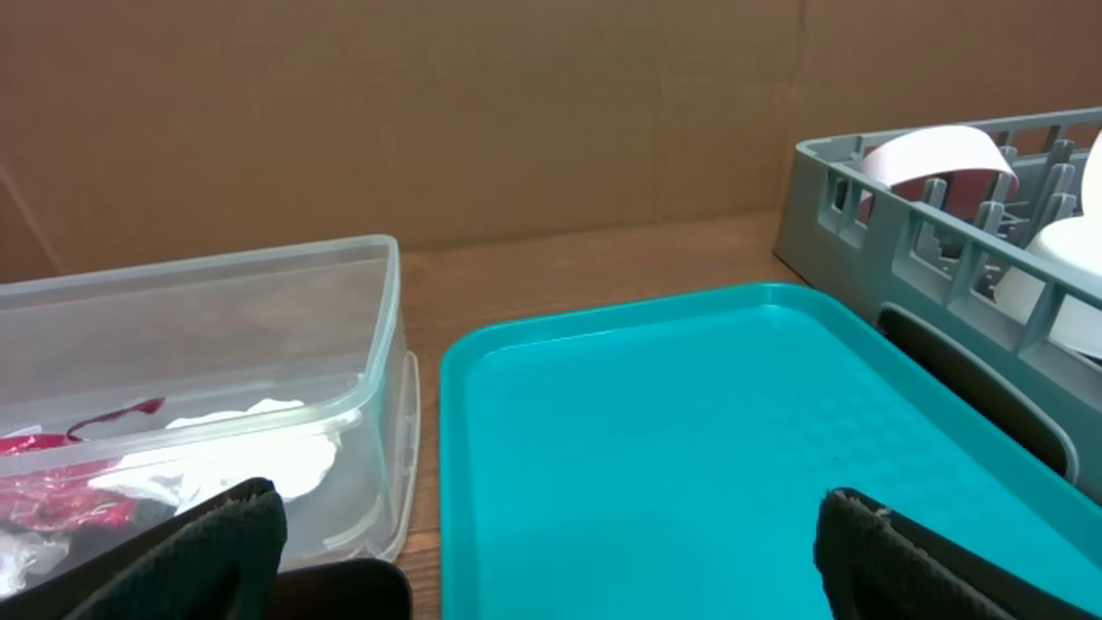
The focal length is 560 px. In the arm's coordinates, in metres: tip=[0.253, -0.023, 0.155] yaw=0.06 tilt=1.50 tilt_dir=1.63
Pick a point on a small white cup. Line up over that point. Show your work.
Small white cup: at (1064, 243)
Going straight down, the gripper lands: below the picture
Gap right in the picture ~ 0.286 m
Gap up in the picture ~ 0.224 m
Picture right, in the arm's axes = (cos(yaw), sin(yaw)) = (cos(0.06), sin(0.06)) = (0.998, 0.060)
Picture up, in the arm's axes = (-sin(yaw), cos(yaw)) = (-0.060, 0.998)
Move = gap right * picture right + gap up * picture up = 0.286 * (0.998, 0.060) + 0.224 * (-0.060, 0.998) = (0.272, 0.241) m
New position = tip + move = (0.253, -0.023) + (0.272, 0.241) = (0.525, 0.218) m
Distance to move = sqrt(0.272**2 + 0.241**2) = 0.363 m
Lined up before moving (within 0.02 m)? 0.363 >= 0.02, so no
